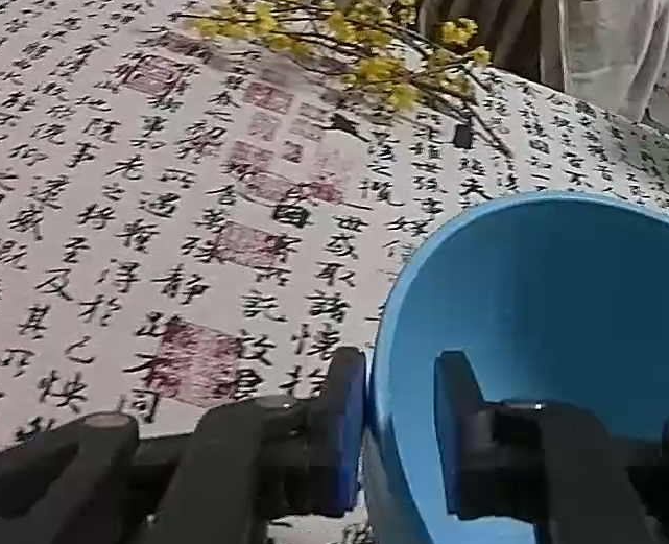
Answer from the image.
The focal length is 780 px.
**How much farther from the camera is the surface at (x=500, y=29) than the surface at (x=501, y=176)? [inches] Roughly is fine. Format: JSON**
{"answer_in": 29}

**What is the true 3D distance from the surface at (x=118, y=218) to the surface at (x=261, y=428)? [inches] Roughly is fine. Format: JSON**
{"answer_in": 14}

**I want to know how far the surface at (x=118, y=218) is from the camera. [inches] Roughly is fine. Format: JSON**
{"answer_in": 17}

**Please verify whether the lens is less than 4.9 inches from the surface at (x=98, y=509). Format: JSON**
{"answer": true}

